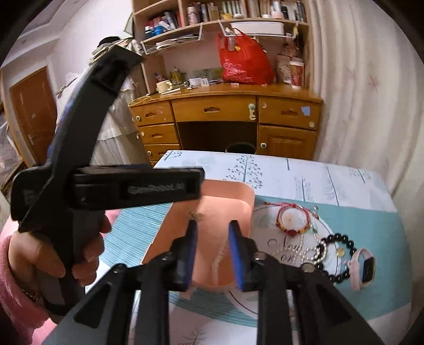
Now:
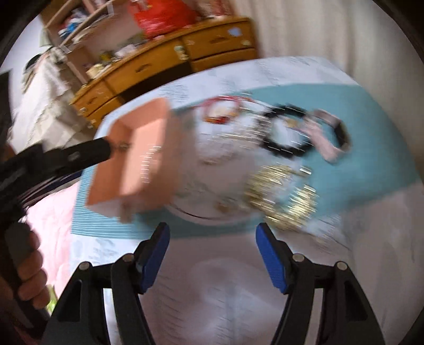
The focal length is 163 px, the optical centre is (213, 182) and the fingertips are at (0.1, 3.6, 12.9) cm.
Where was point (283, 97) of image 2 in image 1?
[341, 222]
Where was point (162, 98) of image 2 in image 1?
[246, 185]
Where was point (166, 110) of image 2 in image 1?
[251, 203]
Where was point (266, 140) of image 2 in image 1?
[319, 264]
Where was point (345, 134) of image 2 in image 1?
[372, 268]
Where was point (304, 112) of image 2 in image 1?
[352, 245]
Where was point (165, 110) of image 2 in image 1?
[250, 203]
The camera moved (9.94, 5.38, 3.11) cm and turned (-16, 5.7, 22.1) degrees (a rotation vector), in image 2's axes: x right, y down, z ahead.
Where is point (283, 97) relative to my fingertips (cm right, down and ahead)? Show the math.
In image 1: (341, 222)
Lens distortion: too large to triangulate
Depth ≈ 21.7 cm
Right of the camera ≈ 11.3 cm
Down from the camera ≈ -13.6 cm
Offset = (right, down, depth) - fingertips = (11.3, -13.6, 21.7) - (0.1, 3.6, 12.9) = (11.2, -17.2, 8.8) cm
Would the fingertips close on that exact spot? no
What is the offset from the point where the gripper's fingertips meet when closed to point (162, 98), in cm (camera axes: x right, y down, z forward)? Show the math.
In image 1: (246, 185)
Lens distortion: too large to triangulate
Depth ≈ 22.5 cm
Right of the camera ≈ -8.1 cm
Down from the camera ≈ -13.3 cm
Offset = (right, down, depth) - fingertips = (-8.1, -13.3, 22.5) - (0.1, 3.6, 12.9) = (-8.2, -16.9, 9.6) cm
Would the fingertips close on that exact spot? no
